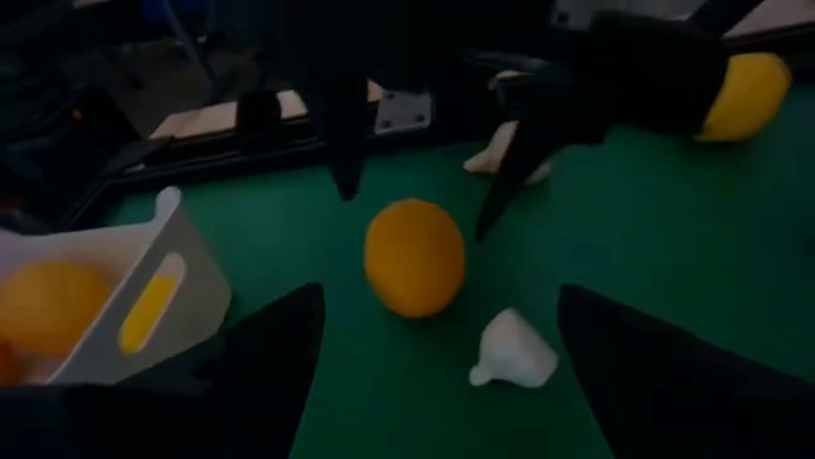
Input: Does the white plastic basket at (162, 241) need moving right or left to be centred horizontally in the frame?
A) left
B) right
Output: B
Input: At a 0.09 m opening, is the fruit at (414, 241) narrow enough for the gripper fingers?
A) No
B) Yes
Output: B
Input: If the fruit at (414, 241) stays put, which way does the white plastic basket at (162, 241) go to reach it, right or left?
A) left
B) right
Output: B
